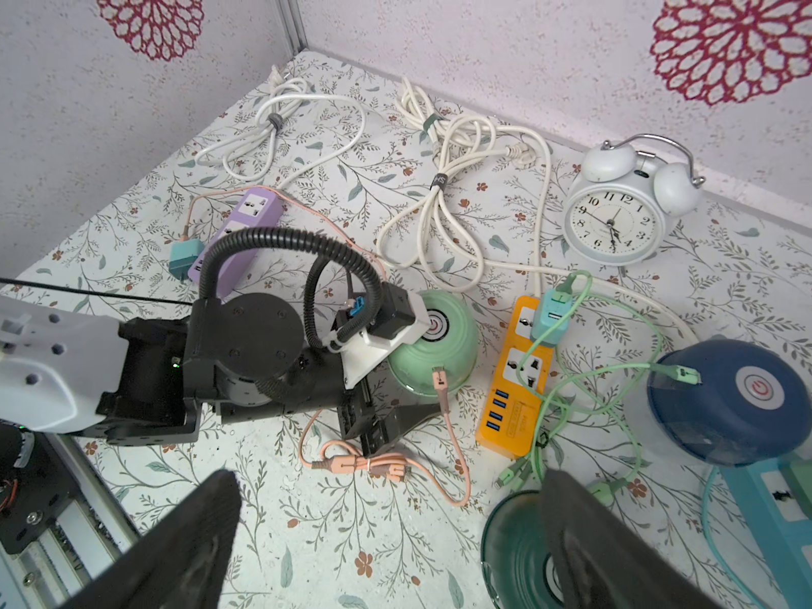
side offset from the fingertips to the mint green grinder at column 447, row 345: right: 5 cm
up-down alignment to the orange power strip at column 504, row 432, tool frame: down: 17 cm
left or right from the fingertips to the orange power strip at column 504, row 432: right
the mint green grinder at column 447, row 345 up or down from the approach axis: down
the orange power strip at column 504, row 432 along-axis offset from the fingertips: 18 cm
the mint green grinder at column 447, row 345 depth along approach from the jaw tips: 18 cm
